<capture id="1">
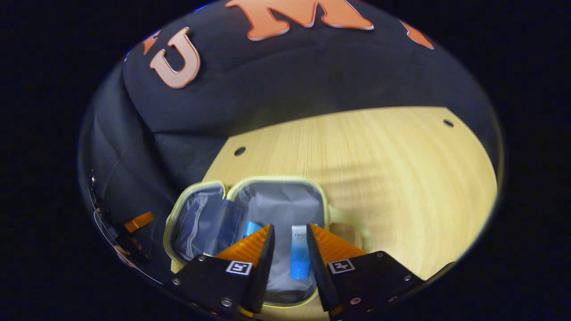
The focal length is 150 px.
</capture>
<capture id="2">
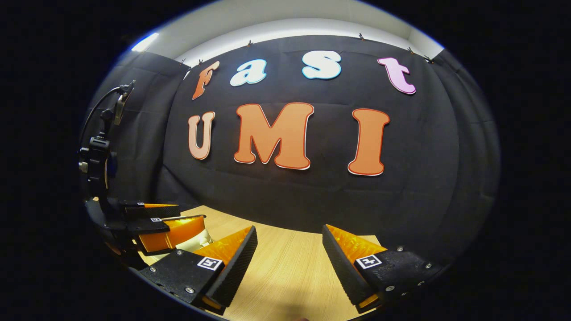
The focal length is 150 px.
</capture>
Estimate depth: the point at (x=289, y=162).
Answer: 0.59 m
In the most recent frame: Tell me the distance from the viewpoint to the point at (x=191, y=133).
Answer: 0.70 m
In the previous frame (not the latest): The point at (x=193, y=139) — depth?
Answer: 0.56 m
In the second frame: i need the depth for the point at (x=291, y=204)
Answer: 0.63 m
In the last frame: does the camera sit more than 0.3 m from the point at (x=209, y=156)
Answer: Yes
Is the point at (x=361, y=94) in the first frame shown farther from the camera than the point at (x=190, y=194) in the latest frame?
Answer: No
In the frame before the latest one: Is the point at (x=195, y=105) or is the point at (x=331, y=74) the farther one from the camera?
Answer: The point at (x=195, y=105)
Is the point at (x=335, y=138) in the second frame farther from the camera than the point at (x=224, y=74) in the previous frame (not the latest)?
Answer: Yes
